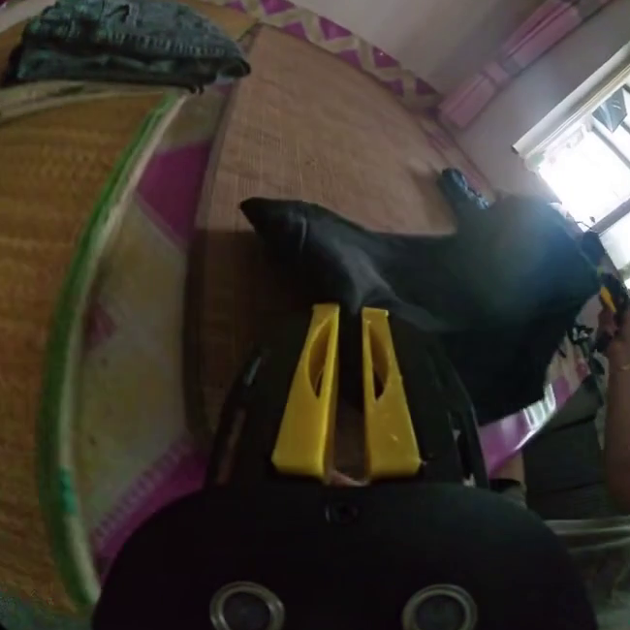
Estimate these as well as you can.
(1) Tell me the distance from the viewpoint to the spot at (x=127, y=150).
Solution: Roughly 22.9cm.
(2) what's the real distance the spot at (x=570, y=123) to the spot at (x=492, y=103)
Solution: Somewhere around 49.3cm.
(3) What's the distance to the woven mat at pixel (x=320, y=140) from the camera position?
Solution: That's 45.3cm.
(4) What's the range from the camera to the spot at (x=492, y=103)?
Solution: That's 109.4cm.
